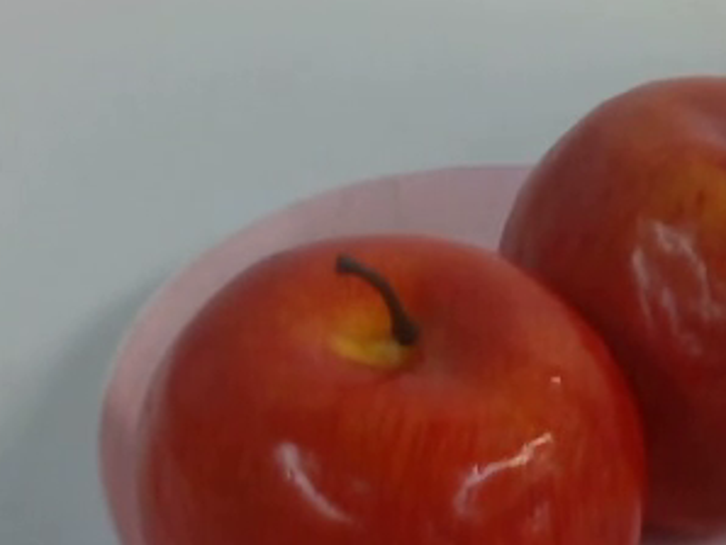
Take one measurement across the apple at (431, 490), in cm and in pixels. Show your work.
Physical size ≈ 7.5 cm
Endpoints: (140, 490), (641, 490)
Apparent size = 641 − 140 = 501 px
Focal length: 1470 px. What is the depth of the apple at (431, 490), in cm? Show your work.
Depth = focal length × physical size ÷ apparent size = 1470 × 7.5 ÷ 501 = 22.0 cm
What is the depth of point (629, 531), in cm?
21.9
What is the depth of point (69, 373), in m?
0.327
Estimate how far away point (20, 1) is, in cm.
45.9
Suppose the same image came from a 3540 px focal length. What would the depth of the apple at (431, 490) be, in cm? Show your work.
Depth = focal length × physical size ÷ apparent size = 3540 × 7.5 ÷ 501 = 53.0 cm
